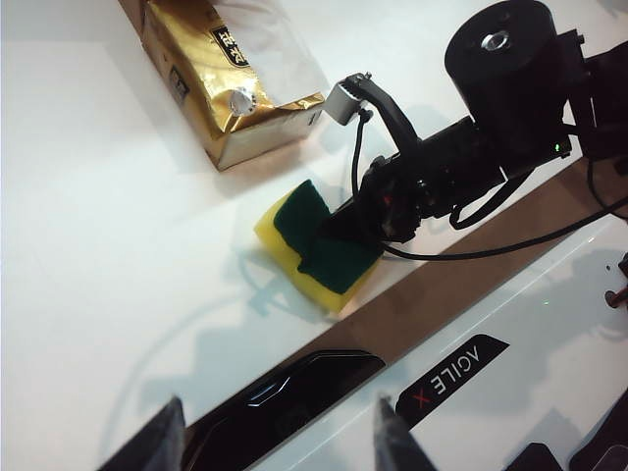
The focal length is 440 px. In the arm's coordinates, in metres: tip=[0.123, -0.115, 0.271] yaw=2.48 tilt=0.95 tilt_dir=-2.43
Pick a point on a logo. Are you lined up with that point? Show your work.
Logo: pixel (461, 368)
Spot straight below the gripper: (208, 427)
Gap right in the image ≈ 0.218 m
Gap up in the image ≈ 0.054 m
Image right, in the arm's axes = (cos(yaw), sin(yaw)) = (cos(2.48), sin(2.48)) = (-0.789, 0.614)
Image up, in the arm's axes = (-sin(yaw), cos(yaw)) = (-0.614, -0.789)
Move = gap right × image right + gap up × image up = 0.218 × (-0.789, 0.614) + 0.054 × (-0.614, -0.789) = (-0.205, 0.091) m
Target = tip + move = (0.123, -0.115) + (-0.205, 0.091) = (-0.082, -0.024) m
Distance to move = √((-0.205)² + 0.091²) = 0.224 m
Lined up (within 0.02 m)? 0.224 ≥ 0.02, so no
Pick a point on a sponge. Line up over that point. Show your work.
Sponge: pixel (324, 250)
Spot straight below the gripper: (208, 427)
Gap right in the image ≈ 0.074 m
Gap up in the image ≈ 0.135 m
Image right, in the arm's axes = (cos(yaw), sin(yaw)) = (cos(2.48), sin(2.48)) = (-0.789, 0.614)
Image up, in the arm's axes = (-sin(yaw), cos(yaw)) = (-0.614, -0.789)
Move = gap right × image right + gap up × image up = 0.074 × (-0.789, 0.614) + 0.135 × (-0.614, -0.789) = (-0.141, -0.061) m
Target = tip + move = (0.123, -0.115) + (-0.141, -0.061) = (-0.018, -0.176) m
Distance to move = √((-0.141)² + (-0.061)²) = 0.154 m
Lined up to begin with (within 0.02 m)? 0.154 ≥ 0.02, so no
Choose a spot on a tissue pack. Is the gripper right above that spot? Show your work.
Tissue pack: pixel (225, 89)
Spot straight below the gripper: (208, 427)
Gap right in the image ≈ -0.021 m, after correcting for the viewing angle (in raw pixels, the point is right of the landing spot)
Gap up in the image ≈ 0.241 m
Image right, in the arm's axes = (cos(yaw), sin(yaw)) = (cos(2.48), sin(2.48)) = (-0.789, 0.614)
Image up, in the arm's axes = (-sin(yaw), cos(yaw)) = (-0.614, -0.789)
Move = gap right × image right + gap up × image up = -0.021 × (-0.789, 0.614) + 0.241 × (-0.614, -0.789) = (-0.131, -0.203) m
Target = tip + move = (0.123, -0.115) + (-0.131, -0.203) = (-0.008, -0.318) m
Distance to move = √((-0.131)² + (-0.203)²) = 0.242 m
Lined up (within 0.02 m)? 0.242 ≥ 0.02, so no
